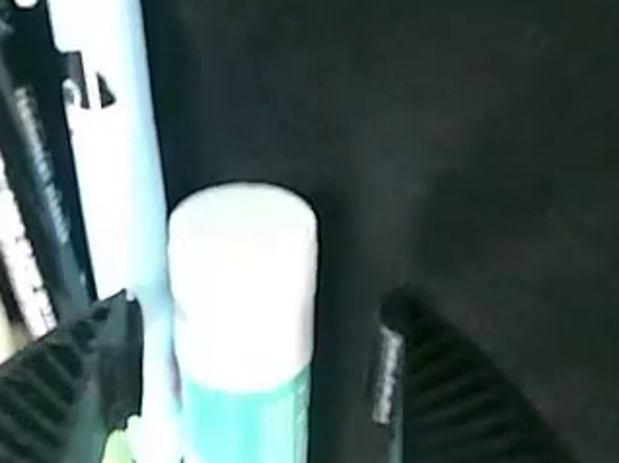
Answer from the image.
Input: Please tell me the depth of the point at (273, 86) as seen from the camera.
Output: 11.9 centimetres.
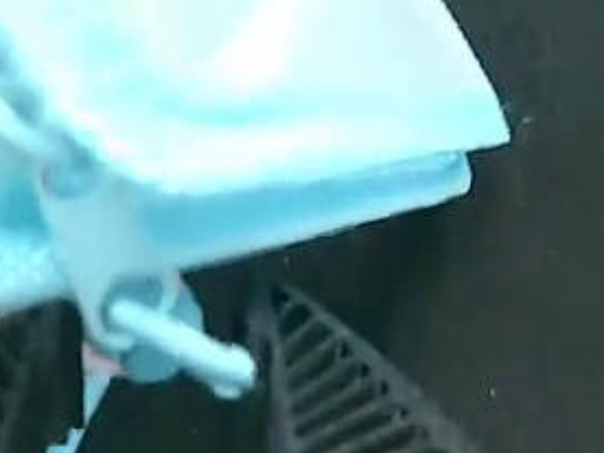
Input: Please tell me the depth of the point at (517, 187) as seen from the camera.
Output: 28.4 centimetres.
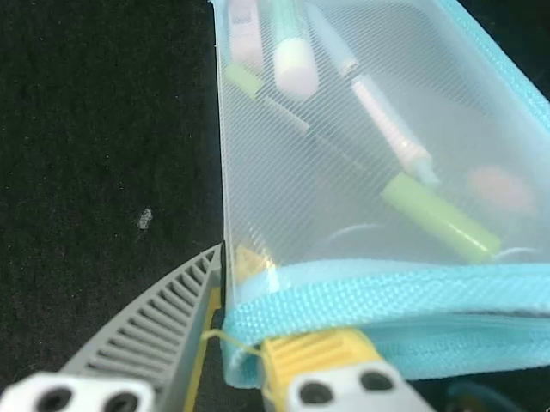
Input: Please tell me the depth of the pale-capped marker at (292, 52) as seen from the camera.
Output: 19.9 centimetres.
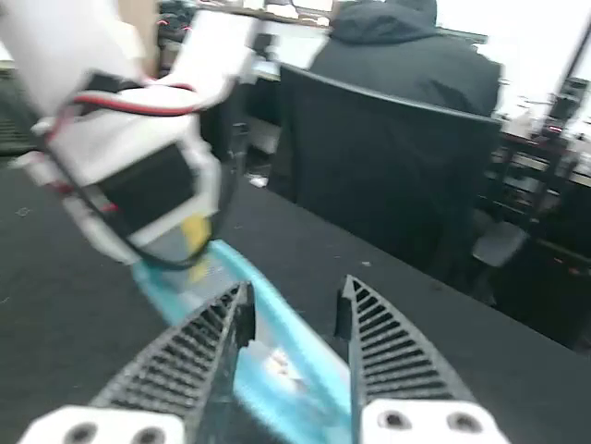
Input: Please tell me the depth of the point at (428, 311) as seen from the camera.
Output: 43.7 centimetres.
